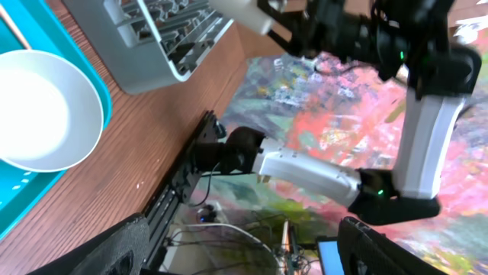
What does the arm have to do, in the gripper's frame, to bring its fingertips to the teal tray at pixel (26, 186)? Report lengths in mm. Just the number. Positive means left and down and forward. [+233, +89, +142]
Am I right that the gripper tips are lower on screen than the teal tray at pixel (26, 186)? yes
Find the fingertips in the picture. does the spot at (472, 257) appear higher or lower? lower
